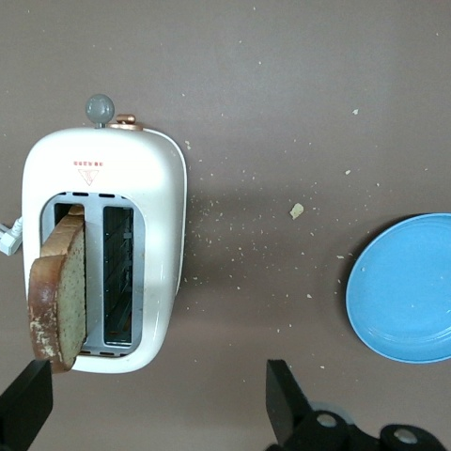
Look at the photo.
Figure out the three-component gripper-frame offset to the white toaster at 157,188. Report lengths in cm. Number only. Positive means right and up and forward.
-1.1, 8.4, 13.7
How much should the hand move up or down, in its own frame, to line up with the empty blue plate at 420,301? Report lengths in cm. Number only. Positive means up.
-5.6
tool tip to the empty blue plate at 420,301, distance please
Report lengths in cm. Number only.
43.7
